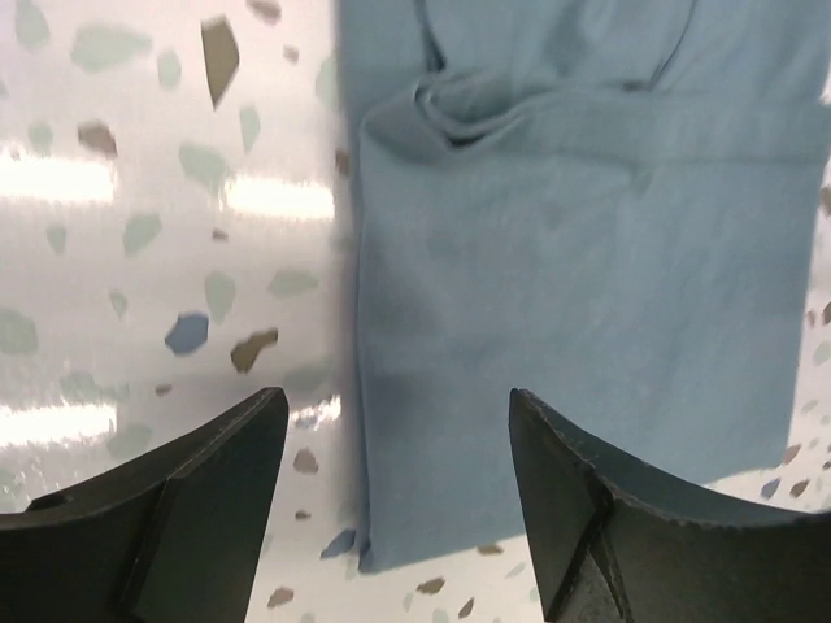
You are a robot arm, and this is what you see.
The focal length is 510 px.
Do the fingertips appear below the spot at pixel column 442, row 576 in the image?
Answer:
No.
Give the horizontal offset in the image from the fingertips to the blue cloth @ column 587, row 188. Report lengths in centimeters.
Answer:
Close to 7.9 centimeters right.
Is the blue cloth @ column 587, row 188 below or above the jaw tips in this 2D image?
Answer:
In the 2D image, the blue cloth @ column 587, row 188 is above the jaw tips.
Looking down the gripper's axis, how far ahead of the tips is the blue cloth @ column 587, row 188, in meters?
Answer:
Still 0.104 meters.
